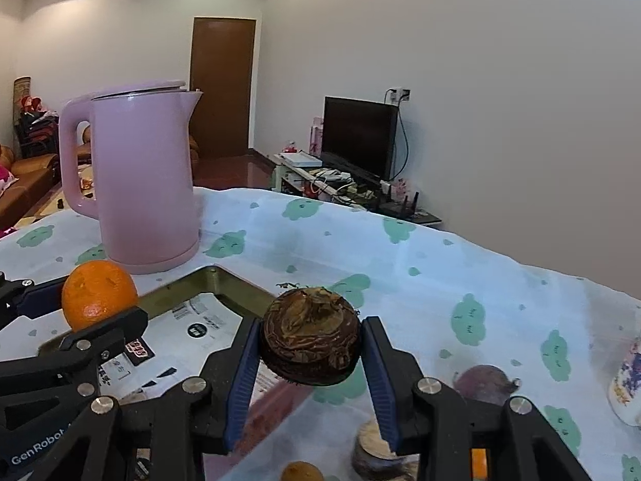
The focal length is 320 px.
Input: Relative to the small orange near 98,289, how far left/right, up/down and forward/back is the dark brown wrinkled fruit near 309,343, using the camera's directions? (in centimeters)
Output: right 10.8, down 1.0 and back 3.2
Input: In image coordinates, must the small orange near 98,289 move up or down to reach the purple fruit near 483,382?
Output: down
Input: To get to the dark brown wrinkled fruit near 309,343, must the purple fruit near 483,382 move right or left in the picture?
Output: left
Input: is a 7.9 cm opening between the fingers wide enough for the dark brown wrinkled fruit near 309,343? (Y/N)
Output: Y.
Input: The dark brown wrinkled fruit near 309,343 stays put while the purple fruit near 483,382 is moved to it. Is that move closer to the camera or farther from the camera?
Output: closer
